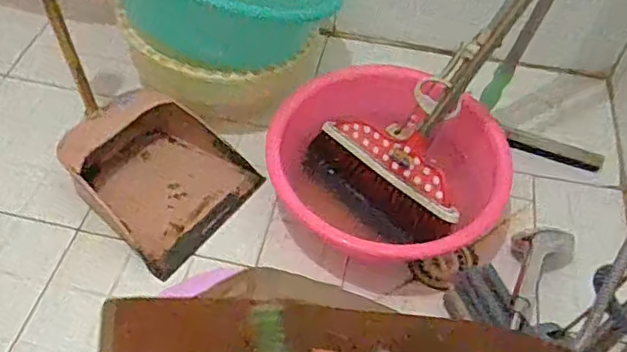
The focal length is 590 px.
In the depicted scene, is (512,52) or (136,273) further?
(512,52)

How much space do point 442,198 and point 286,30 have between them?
45.0 centimetres

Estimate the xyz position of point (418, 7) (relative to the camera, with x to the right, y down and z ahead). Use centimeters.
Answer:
(23.6, -37.9, 133.5)

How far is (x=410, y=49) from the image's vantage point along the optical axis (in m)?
1.360

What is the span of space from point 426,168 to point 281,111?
0.266 metres

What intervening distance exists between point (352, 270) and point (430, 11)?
65.1 cm

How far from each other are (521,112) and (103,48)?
88.6 cm

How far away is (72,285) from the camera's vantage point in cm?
96.2

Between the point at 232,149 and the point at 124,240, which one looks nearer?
the point at 124,240

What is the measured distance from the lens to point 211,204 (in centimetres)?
107.0

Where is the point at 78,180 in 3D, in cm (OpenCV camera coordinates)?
(-39.5, 0.8, 99.7)

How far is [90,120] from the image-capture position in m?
1.046

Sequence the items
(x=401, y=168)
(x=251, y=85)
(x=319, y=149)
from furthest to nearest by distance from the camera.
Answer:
(x=251, y=85)
(x=319, y=149)
(x=401, y=168)

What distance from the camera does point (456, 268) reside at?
101.7 cm

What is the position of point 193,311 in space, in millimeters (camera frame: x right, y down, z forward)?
(-112, 128, 556)

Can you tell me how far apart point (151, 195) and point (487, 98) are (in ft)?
2.180

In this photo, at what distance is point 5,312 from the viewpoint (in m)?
0.924

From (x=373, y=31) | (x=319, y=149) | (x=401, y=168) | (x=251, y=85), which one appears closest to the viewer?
(x=401, y=168)

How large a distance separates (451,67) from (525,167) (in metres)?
0.355

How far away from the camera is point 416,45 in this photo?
1.357 metres

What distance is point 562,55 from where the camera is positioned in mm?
1397

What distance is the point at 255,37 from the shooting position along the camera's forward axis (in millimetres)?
1142

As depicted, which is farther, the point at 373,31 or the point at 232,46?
the point at 373,31
